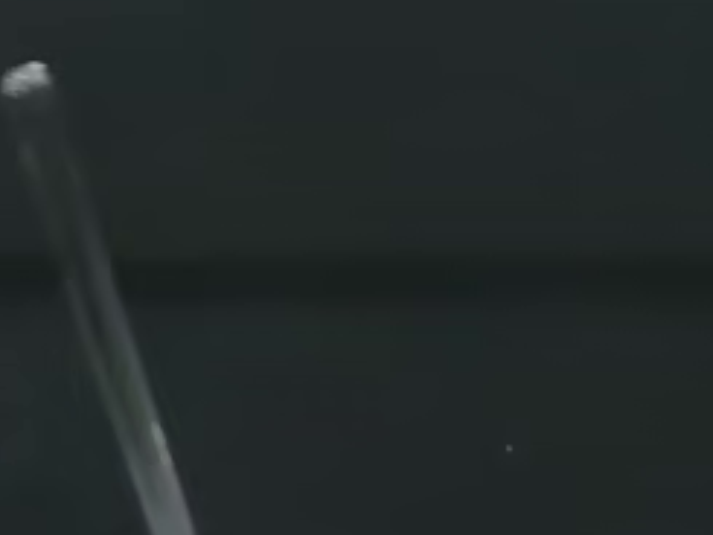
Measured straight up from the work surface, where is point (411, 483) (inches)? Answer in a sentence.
Its height is 0.0 inches.

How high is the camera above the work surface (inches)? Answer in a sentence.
It's 17.1 inches up.

